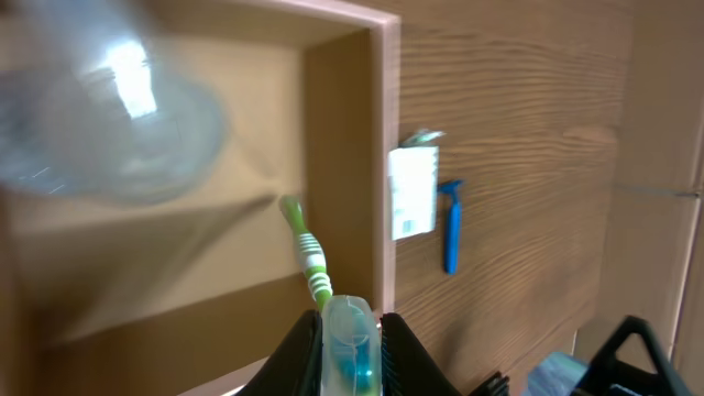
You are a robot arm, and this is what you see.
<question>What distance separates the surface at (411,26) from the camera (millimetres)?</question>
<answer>341</answer>
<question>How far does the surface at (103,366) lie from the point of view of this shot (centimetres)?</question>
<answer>19.6</answer>
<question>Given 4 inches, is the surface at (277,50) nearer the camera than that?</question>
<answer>Nope.</answer>
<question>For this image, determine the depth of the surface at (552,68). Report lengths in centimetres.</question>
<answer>51.7</answer>
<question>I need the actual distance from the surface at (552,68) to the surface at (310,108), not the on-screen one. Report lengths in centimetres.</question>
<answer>42.5</answer>
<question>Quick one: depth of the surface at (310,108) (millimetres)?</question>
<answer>268</answer>
